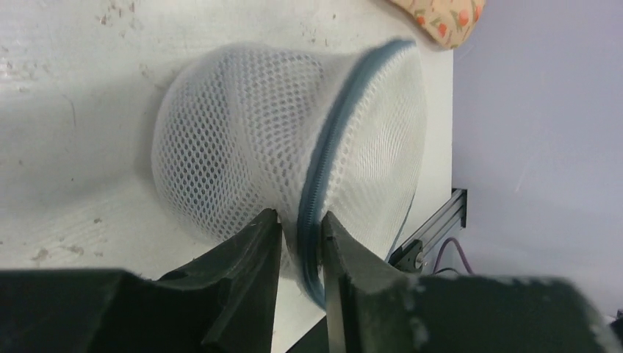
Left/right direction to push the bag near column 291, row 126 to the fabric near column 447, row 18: right.
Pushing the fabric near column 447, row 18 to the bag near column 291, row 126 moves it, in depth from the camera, closer
